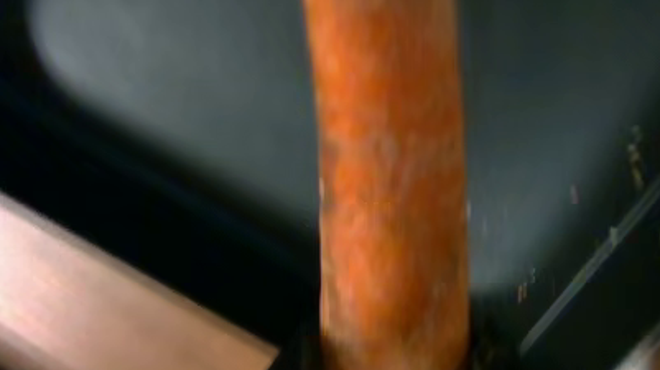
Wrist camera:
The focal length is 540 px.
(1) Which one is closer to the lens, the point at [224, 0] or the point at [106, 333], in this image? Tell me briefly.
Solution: The point at [224, 0], I think.
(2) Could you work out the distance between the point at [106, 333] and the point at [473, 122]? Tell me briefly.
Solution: My estimate is 20.7 cm.
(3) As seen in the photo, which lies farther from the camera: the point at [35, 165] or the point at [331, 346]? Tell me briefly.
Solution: The point at [35, 165] is farther.
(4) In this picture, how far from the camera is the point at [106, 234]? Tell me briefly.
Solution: Roughly 22.7 cm from the viewpoint.
